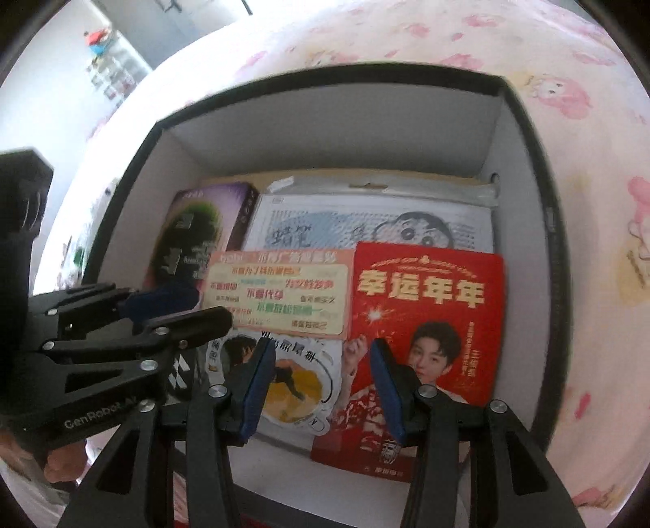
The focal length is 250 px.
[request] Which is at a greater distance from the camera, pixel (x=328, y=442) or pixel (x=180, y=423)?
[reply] Looks like pixel (x=328, y=442).
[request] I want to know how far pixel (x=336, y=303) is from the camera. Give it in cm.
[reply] 14.0 centimeters or so.
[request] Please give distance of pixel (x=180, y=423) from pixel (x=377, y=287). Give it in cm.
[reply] 11.4 centimeters
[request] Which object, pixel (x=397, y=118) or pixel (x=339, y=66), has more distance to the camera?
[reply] That would be pixel (x=397, y=118).
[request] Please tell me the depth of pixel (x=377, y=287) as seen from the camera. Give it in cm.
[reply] About 13.6 centimeters.
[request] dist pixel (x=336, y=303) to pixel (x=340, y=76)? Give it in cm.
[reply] Estimated: 14.4 centimeters.
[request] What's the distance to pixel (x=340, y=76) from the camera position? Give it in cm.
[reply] Close to 12.1 centimeters.
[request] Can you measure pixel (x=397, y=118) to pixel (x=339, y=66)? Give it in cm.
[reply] The distance is about 5.4 centimeters.
